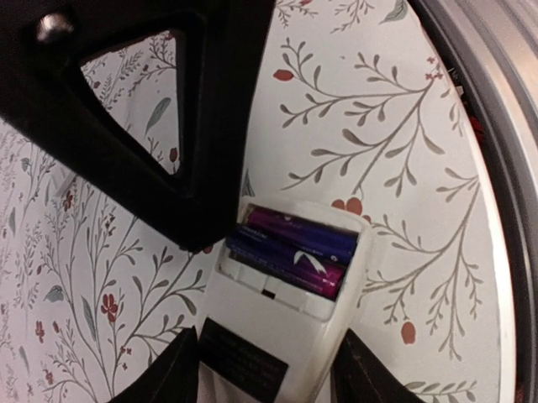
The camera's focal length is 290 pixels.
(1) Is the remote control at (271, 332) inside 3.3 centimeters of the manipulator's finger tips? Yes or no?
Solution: Yes
